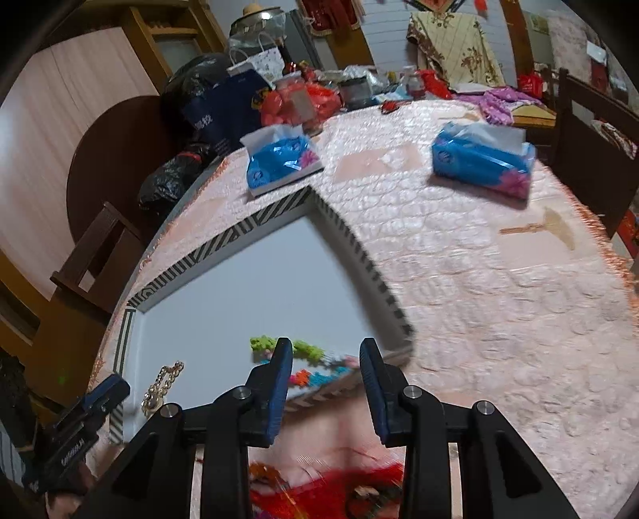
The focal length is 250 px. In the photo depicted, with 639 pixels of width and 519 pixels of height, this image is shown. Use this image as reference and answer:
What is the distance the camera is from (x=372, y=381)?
0.093 metres

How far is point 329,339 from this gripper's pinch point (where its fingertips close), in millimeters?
65

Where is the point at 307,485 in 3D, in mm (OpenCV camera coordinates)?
(-9, 134, 123)

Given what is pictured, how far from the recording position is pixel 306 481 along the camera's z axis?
13.1cm

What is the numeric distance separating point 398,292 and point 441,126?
40.8 centimetres

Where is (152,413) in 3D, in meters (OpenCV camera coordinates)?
(-0.190, 0.145, 0.200)

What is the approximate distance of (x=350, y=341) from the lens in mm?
187

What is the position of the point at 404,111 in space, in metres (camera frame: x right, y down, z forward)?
(0.202, -0.417, 0.467)

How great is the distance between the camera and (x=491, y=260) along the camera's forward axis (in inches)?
7.25

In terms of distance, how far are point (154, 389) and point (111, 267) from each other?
719 mm

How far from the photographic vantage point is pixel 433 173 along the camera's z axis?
286 millimetres

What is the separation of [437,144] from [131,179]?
115.3cm

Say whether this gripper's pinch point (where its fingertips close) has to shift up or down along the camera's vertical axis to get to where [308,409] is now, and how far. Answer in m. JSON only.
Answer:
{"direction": "down", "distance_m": 0.057}

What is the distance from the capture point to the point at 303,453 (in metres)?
0.145

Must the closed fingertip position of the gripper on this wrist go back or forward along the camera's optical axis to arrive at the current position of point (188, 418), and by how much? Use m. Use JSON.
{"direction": "back", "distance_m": 0.062}

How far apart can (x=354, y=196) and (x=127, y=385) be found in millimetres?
342

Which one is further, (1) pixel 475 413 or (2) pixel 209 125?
(2) pixel 209 125

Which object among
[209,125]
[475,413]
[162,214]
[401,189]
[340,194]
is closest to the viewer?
[475,413]

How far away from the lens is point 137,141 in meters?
0.807

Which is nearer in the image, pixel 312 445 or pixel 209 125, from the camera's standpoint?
pixel 312 445

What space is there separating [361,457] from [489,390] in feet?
0.320

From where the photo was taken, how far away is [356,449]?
0.450ft

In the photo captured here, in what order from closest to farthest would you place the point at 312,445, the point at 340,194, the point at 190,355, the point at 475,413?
the point at 475,413
the point at 312,445
the point at 190,355
the point at 340,194

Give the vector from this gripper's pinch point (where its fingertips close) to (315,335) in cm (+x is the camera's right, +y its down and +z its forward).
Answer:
(-0.6, 0.6, 7.2)

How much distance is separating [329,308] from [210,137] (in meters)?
0.776

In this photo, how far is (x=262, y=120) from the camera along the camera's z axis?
1.931ft
